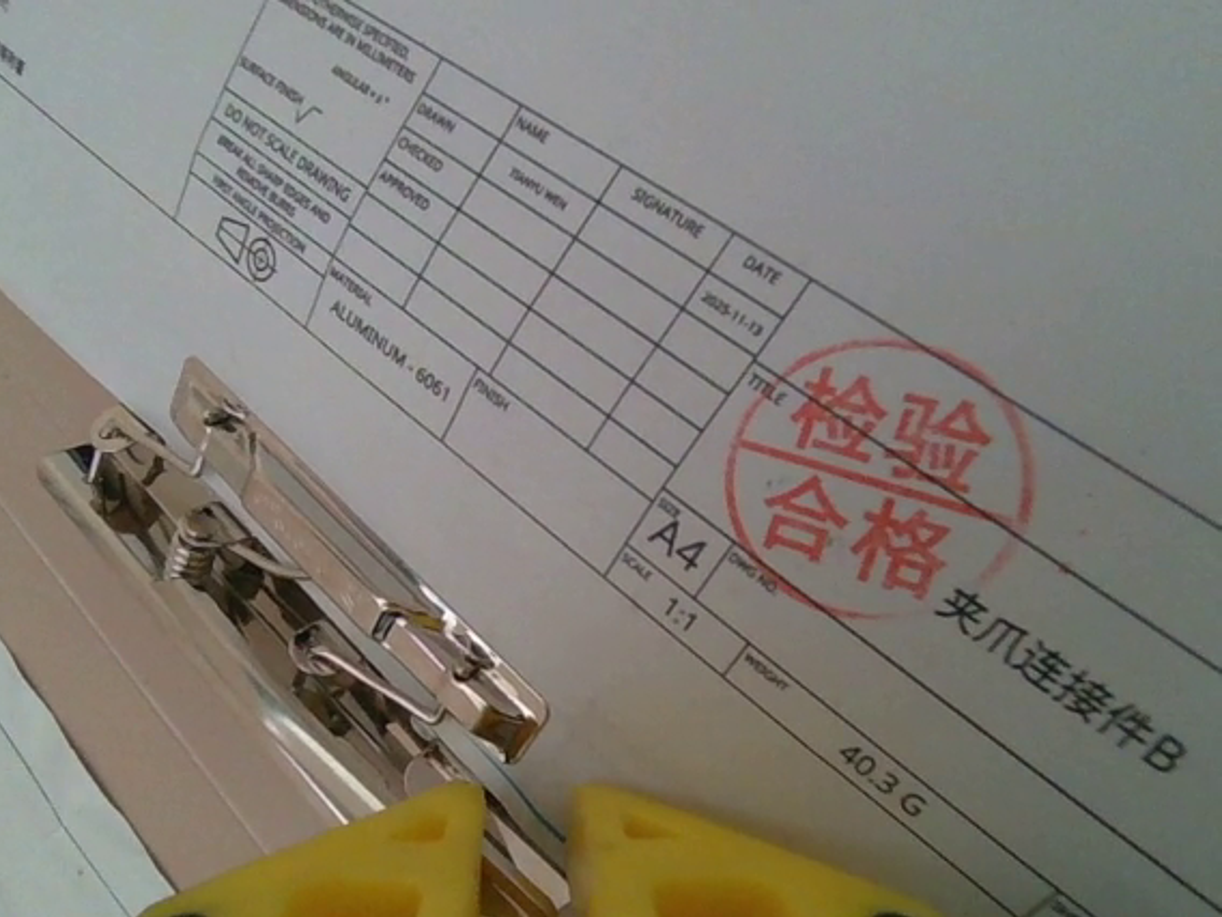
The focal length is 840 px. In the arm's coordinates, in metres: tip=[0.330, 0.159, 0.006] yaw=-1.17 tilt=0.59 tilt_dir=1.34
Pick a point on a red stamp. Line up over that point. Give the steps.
Red stamp: pixel (878, 463)
Going straight down, the gripper lands at: (545, 826)
Error right in the picture ≈ 0.033 m
Error up in the picture ≈ 0.041 m
Picture right, in the arm's axes = (cos(yaw), sin(yaw)) = (cos(-1.17), sin(-1.17)) = (0.390, -0.921)
Picture up, in the arm's axes = (-sin(yaw), cos(yaw)) = (0.921, 0.390)
Move = error right × picture right + error up × picture up = 0.033 × (0.390, -0.921) + 0.041 × (0.921, 0.390) = (0.051, -0.014) m
Target = tip + move = (0.330, 0.159) + (0.051, -0.014) = (0.381, 0.145) m
Distance to move = √(0.051² + (-0.014)²) = 0.053 m
Already lined up (within 0.02 m)? 0.053 ≥ 0.02, so no
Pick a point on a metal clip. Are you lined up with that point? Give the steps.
Metal clip: pixel (308, 593)
Going straight down, the gripper lands at: (545, 826)
Error right in the picture ≈ -0.034 m
Error up in the picture ≈ 0.023 m
Picture right, in the arm's axes = (cos(yaw), sin(yaw)) = (cos(-1.17), sin(-1.17)) = (0.390, -0.921)
Picture up, in the arm's axes = (-sin(yaw), cos(yaw)) = (0.921, 0.390)
Move = error right × picture right + error up × picture up = -0.034 × (0.390, -0.921) + 0.023 × (0.921, 0.390) = (0.008, 0.040) m
Target = tip + move = (0.330, 0.159) + (0.008, 0.040) = (0.338, 0.199) m
Distance to move = √(0.008² + 0.040²) = 0.041 m
Lined up (within 0.02 m)? 0.041 ≥ 0.02, so no
